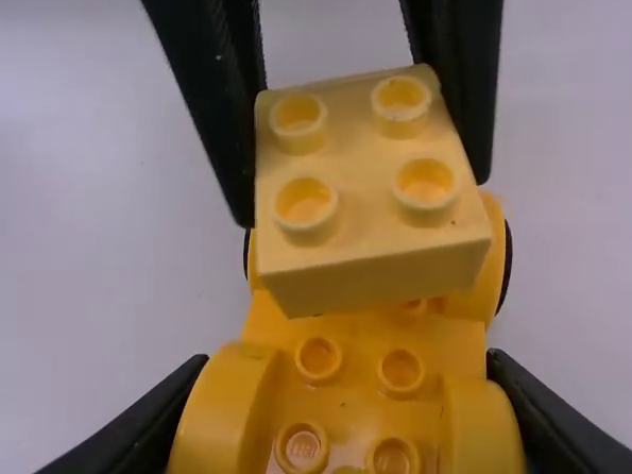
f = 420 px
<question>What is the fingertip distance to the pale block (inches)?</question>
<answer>2.0</answer>
